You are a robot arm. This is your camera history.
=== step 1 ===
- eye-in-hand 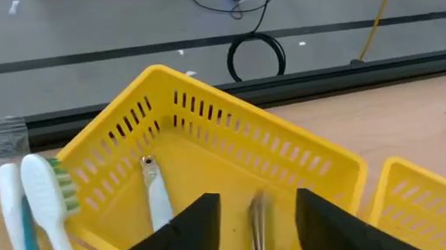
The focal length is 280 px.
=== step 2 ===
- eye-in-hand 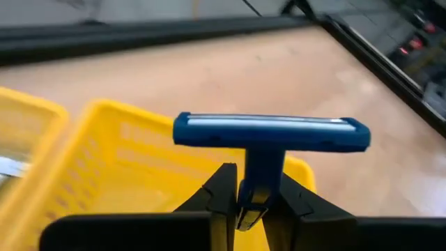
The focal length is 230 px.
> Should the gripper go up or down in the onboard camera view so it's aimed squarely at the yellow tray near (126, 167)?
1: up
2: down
2
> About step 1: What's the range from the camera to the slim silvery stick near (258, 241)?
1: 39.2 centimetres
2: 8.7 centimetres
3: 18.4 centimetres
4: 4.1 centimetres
3
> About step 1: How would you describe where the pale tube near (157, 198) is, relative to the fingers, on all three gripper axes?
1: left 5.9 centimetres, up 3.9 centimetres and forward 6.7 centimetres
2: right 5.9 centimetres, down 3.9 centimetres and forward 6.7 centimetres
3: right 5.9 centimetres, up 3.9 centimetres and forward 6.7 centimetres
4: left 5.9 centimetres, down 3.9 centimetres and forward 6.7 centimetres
4
